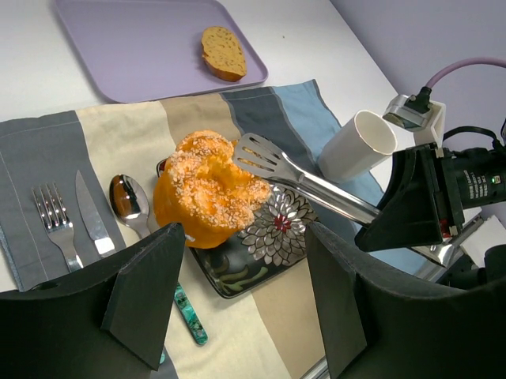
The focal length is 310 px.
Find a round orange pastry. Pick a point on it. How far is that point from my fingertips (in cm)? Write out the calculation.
Where the fingertips would meet: at (243, 227), depth ≈ 14.9 cm
Round orange pastry: at (204, 193), depth ≈ 30.7 cm
Forward = object depth − fingertip depth = 30.7 − 14.9 = 15.8 cm
Right of the fingertips ≈ -4.5 cm
Down from the fingertips ≈ -1.7 cm
Straight-line distance = √(forward² + right² + down²) = √(15.8² + (-4.5)² + (-1.7)²) = 16.5 cm
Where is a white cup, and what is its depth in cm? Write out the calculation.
Position in the image: (343, 163)
Edges: (337, 132), (372, 166)
Size in pixels = √((372 − 337)² + (166 − 132)²) = 49 px
Physical size ≈ 7.4 cm
Distance = focal length × physical size / size in pixels = 310 × 7.4 / 49 = 46.8 cm
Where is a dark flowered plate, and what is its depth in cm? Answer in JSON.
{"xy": [269, 246], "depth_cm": 41.3}
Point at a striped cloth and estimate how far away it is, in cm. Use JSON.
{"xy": [264, 331], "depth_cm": 36.5}
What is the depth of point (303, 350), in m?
0.376
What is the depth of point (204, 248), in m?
0.365
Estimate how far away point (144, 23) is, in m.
0.512
